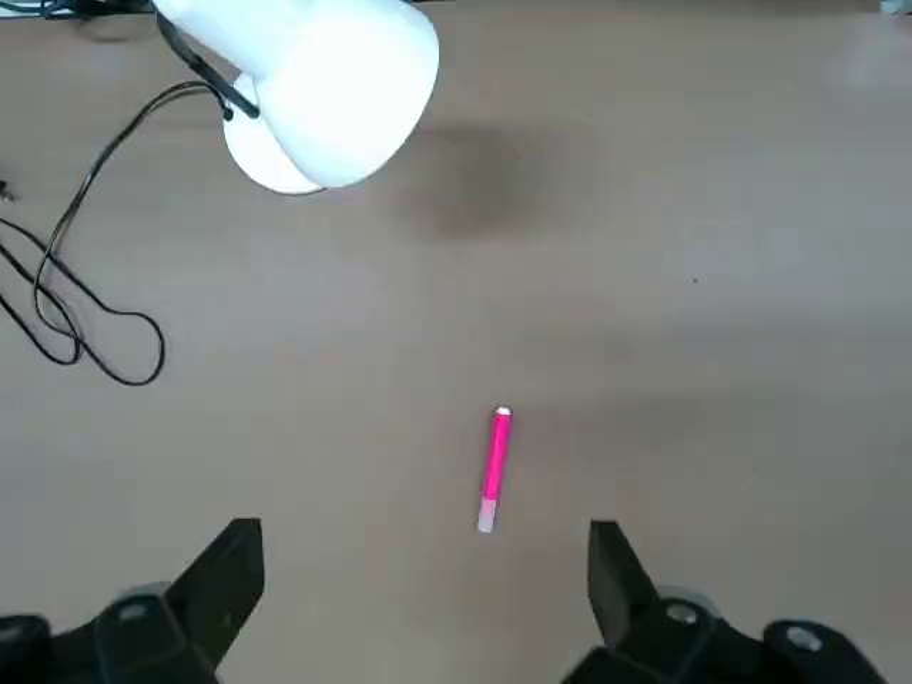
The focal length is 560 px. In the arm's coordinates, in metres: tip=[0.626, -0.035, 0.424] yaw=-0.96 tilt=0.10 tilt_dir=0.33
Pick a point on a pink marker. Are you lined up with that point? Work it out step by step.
Pink marker: pixel (495, 468)
Where the gripper would land: (446, 385)
Offset right in the image ≈ 0.051 m
Offset up in the image ≈ -0.086 m
Image right, in the arm's axes = (cos(yaw), sin(yaw)) = (cos(-0.96), sin(-0.96)) = (0.574, -0.819)
Image up, in the arm's axes = (-sin(yaw), cos(yaw)) = (0.819, 0.574)
Move = offset right × image right + offset up × image up = 0.051 × (0.574, -0.819) + (-0.086) × (0.819, 0.574) = (-0.041, -0.091) m
Goal = tip + move = (0.626, -0.035) + (-0.041, -0.091) = (0.585, -0.126) m
Distance to move = √((-0.041)² + (-0.091)²) = 0.100 m
Lined up (within 0.02 m)? 0.100 ≥ 0.02, so no
